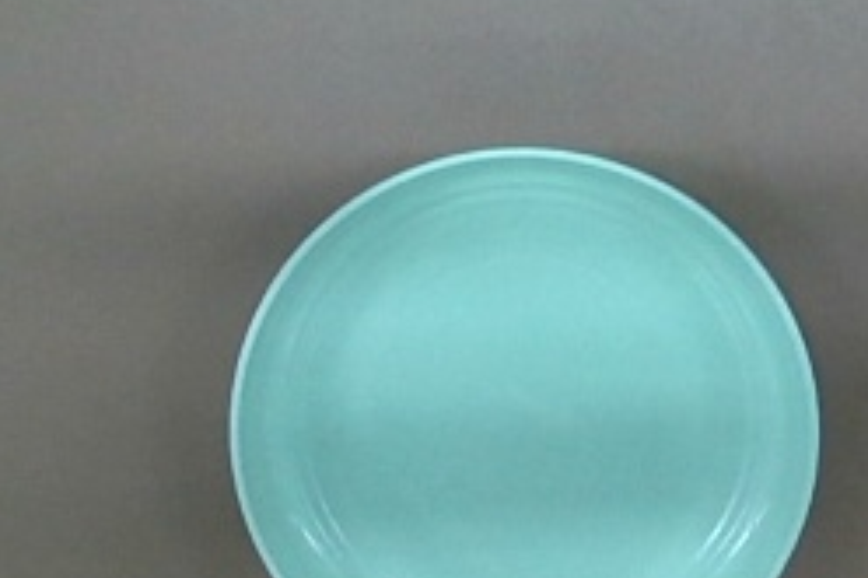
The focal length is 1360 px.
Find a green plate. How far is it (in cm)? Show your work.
Location: (526, 411)
Edge pixels: (232, 430), (817, 430)
Size in the image = 817 - 232 = 585 px
Real size ≈ 19.8 cm
Distance from the camera = focal length × real size / size in the image = 1360 × 19.8 / 585 = 46.0 cm
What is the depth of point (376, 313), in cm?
47.0
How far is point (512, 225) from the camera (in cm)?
46.4
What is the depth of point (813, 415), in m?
0.455
